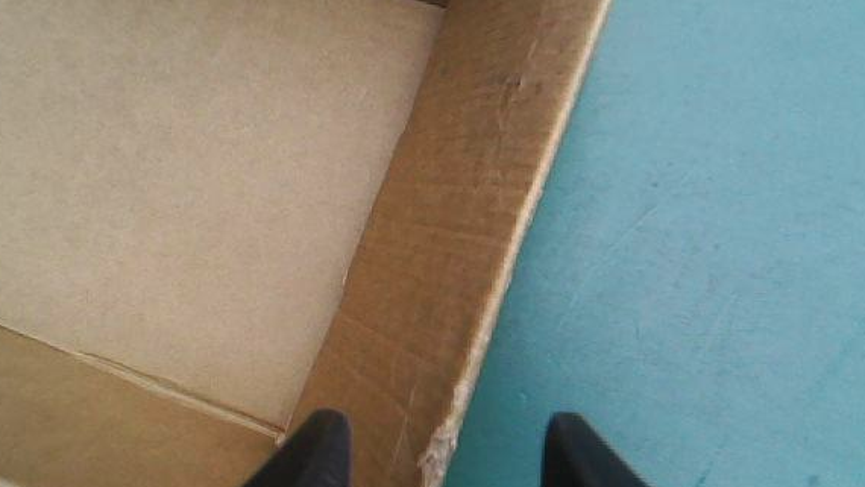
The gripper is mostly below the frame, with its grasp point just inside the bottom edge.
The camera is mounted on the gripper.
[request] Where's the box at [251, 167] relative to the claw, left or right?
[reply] Left
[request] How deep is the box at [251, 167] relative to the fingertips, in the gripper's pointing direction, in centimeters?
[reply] Roughly 18.5 cm
